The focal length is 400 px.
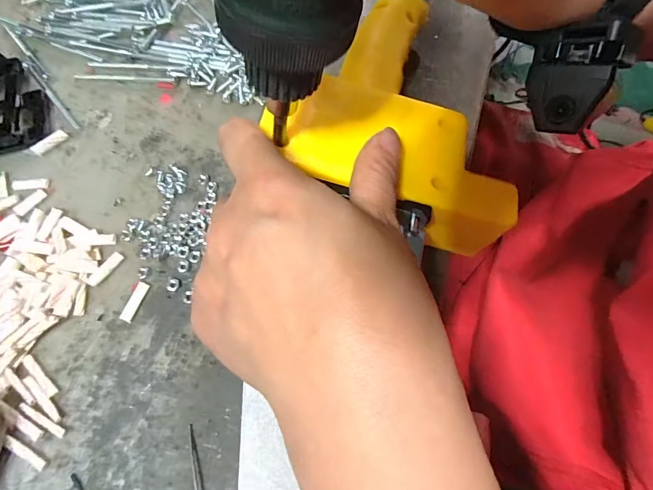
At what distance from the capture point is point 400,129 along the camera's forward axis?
19.5cm

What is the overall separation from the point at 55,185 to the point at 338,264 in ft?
0.720

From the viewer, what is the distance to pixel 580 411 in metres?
0.260

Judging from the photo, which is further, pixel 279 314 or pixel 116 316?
pixel 116 316

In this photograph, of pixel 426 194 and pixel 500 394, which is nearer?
pixel 426 194

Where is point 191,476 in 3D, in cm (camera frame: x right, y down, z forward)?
(-6.4, 11.0, 18.9)

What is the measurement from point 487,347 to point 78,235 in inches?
11.59

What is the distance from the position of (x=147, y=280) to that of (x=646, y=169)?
378 millimetres

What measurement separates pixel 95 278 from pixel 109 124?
0.351 feet

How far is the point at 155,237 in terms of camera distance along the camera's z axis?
0.750 feet

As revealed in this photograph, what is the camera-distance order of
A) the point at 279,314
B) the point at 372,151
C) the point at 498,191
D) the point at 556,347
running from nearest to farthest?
the point at 279,314 < the point at 372,151 < the point at 498,191 < the point at 556,347

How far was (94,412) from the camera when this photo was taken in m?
0.199

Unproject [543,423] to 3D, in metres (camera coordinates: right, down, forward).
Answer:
(0.149, 0.123, 0.272)

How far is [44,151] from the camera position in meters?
0.253

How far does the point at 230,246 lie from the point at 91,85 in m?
0.217

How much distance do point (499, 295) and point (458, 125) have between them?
161 mm

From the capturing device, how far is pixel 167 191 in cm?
23.8

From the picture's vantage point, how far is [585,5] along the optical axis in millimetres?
165

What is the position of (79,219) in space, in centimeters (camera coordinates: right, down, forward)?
(-14.8, -1.5, 23.7)

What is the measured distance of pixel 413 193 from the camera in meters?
0.182

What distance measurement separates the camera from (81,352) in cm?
21.1

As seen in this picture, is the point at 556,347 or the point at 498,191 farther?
the point at 556,347

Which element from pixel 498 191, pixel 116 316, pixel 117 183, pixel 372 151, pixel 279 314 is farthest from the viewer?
pixel 117 183
